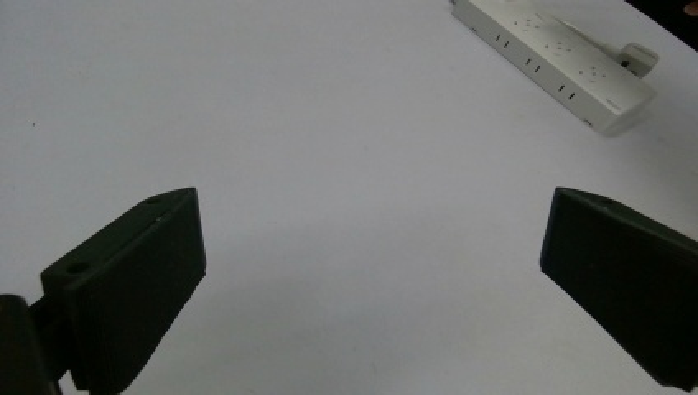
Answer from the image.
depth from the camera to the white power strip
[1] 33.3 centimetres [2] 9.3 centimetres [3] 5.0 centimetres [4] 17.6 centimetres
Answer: 1
